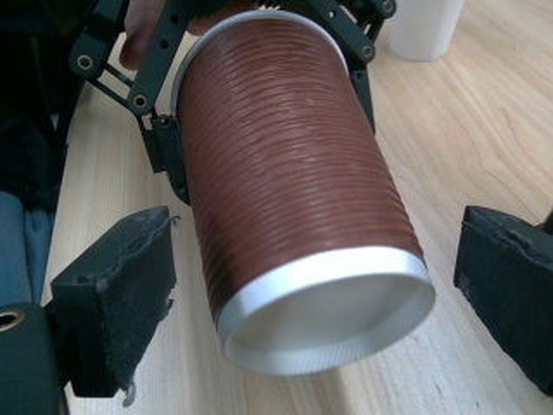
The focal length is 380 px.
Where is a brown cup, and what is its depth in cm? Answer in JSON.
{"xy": [322, 293], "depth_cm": 9.5}
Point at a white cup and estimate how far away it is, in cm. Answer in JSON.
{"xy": [424, 21], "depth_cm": 31.7}
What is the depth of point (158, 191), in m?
0.281
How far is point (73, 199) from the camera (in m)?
0.286
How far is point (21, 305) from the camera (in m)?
0.063
